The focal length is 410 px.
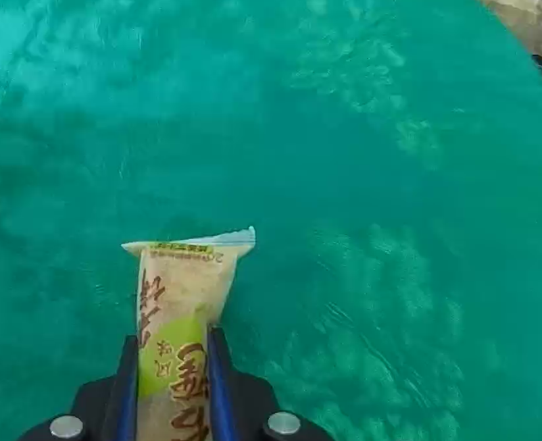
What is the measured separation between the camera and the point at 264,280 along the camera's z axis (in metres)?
0.149

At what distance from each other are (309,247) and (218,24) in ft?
0.521

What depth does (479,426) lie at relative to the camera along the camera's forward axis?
0.400ft

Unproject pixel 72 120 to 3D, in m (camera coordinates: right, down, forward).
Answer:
(-0.103, -0.056, 0.194)

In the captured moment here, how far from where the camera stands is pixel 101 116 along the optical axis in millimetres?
194

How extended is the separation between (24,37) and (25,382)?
10.06 inches

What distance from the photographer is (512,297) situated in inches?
5.74

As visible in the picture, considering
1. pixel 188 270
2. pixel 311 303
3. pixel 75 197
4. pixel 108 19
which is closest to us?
pixel 188 270

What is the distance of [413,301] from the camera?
0.478 ft

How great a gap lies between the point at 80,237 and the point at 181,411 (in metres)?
0.093

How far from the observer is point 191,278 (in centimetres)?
12.2

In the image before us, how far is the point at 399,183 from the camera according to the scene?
6.74 inches

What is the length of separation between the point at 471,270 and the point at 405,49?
137 millimetres

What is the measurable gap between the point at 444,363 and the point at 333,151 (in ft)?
0.327

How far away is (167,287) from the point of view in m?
0.120

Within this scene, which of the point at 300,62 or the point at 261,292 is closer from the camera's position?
the point at 261,292

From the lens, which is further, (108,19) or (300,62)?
(108,19)

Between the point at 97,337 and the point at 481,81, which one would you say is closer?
the point at 97,337

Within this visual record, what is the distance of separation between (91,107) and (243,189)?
3.97 inches

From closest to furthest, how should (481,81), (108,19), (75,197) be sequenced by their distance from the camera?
(75,197), (481,81), (108,19)

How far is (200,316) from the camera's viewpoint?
4.57 inches

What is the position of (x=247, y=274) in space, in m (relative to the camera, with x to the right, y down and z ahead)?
(-0.009, 0.020, 0.150)

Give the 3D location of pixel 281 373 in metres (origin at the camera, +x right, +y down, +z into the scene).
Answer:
(0.005, 0.052, 0.133)
